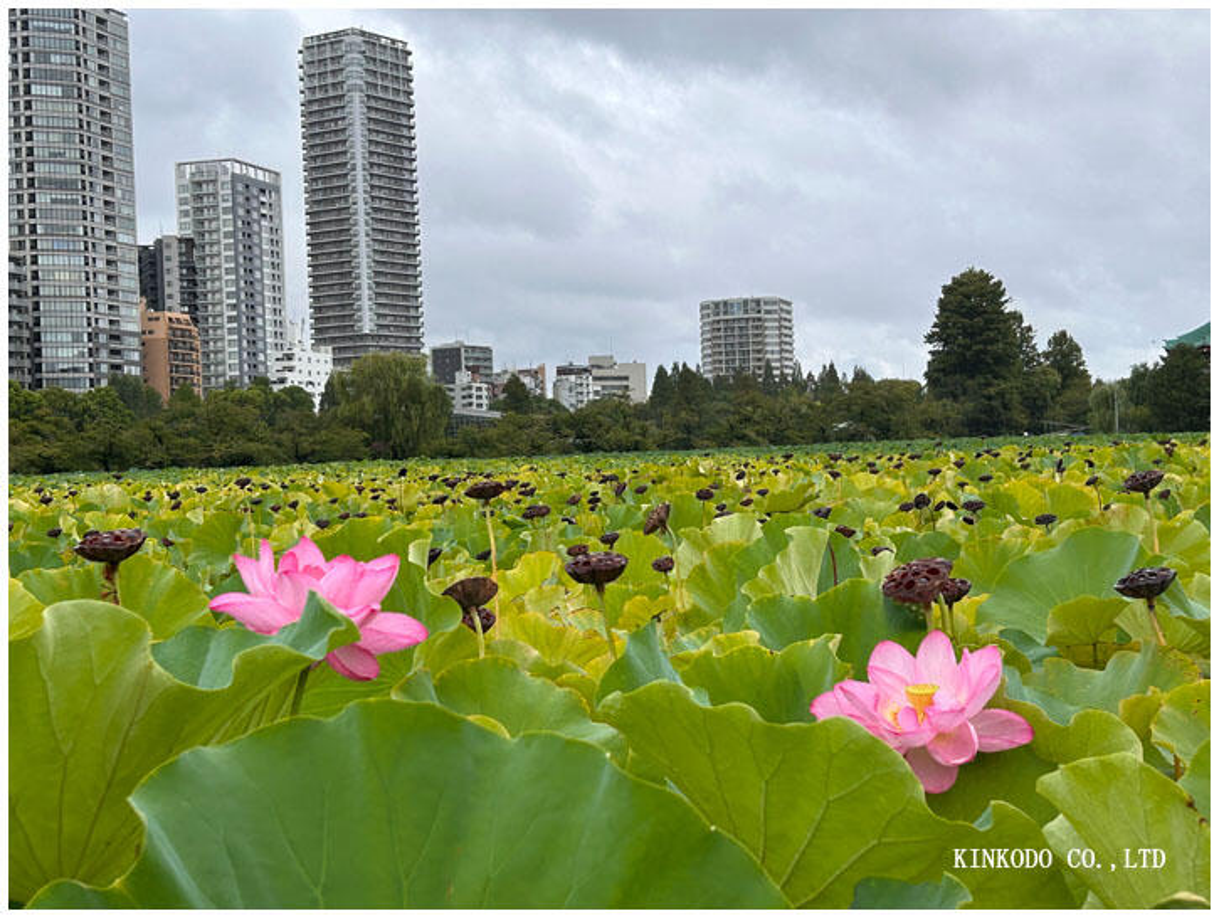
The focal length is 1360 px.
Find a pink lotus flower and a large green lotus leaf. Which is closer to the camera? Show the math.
Pink lotus flower: at (332, 587), depth: about 130.4 cm
Large green lotus leaf: at (419, 823), depth: about 103.3 cm
Depths: 103.3 < 130.4
Answer: large green lotus leaf
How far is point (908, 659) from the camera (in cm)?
130.1
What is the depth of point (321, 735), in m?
1.048
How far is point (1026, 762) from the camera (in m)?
1.280
